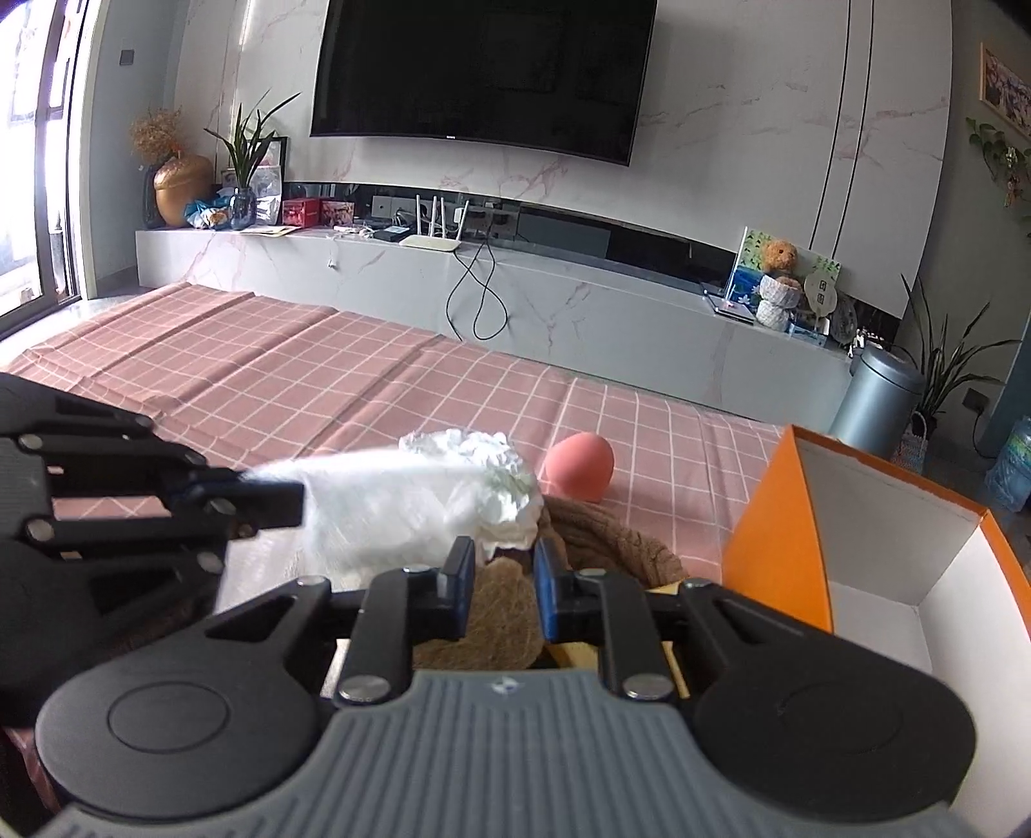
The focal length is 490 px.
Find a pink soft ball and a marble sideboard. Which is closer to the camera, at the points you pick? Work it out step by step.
Pink soft ball: at (578, 467), depth ≈ 35.6 cm
Marble sideboard: at (581, 318), depth ≈ 149.3 cm
Depths: 35.6 < 149.3
Closer: pink soft ball
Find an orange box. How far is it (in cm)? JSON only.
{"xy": [846, 542], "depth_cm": 29.8}
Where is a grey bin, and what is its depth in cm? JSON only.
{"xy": [886, 388], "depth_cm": 108.9}
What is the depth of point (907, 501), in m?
0.263
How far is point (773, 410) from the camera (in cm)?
145.1
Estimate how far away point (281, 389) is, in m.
0.456
